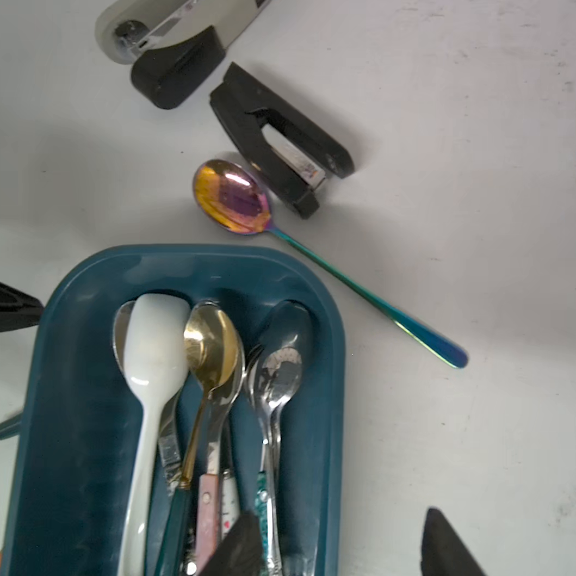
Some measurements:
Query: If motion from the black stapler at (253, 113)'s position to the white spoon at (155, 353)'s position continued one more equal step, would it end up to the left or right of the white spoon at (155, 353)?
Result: left
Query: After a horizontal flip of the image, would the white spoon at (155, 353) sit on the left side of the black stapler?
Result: no
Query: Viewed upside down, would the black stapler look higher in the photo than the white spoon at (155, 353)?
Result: no
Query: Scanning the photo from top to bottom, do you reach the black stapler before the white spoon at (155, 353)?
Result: yes
